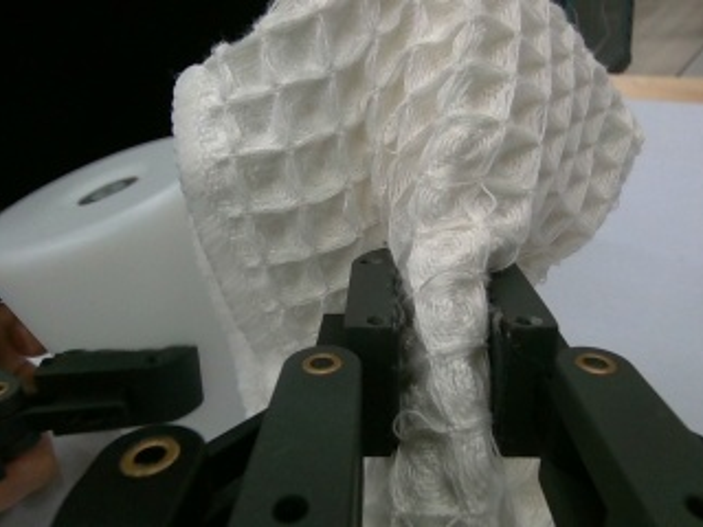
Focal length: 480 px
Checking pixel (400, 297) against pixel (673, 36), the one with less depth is pixel (400, 297).
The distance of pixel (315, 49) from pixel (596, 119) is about 6.9 centimeters.
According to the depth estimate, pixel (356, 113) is 9.4 centimeters from the camera.
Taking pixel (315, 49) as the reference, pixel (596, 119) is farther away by 2.0 centimeters.
